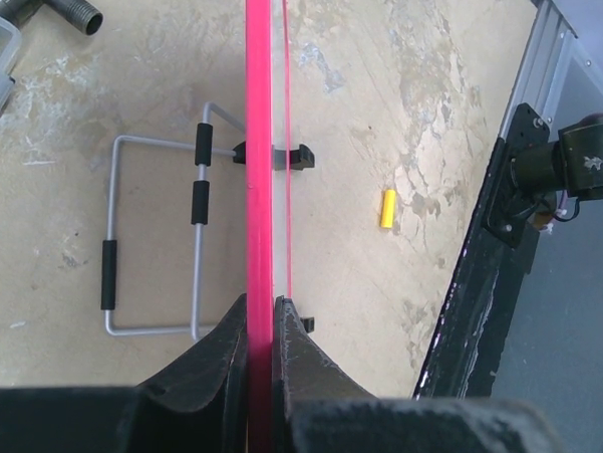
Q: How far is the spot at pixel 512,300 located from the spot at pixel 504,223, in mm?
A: 101 mm
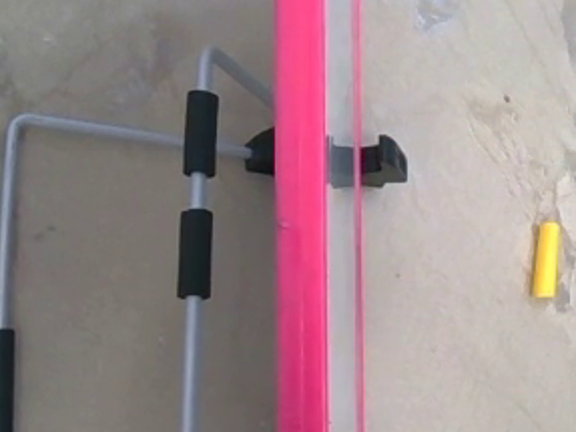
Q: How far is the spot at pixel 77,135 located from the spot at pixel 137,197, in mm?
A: 33 mm
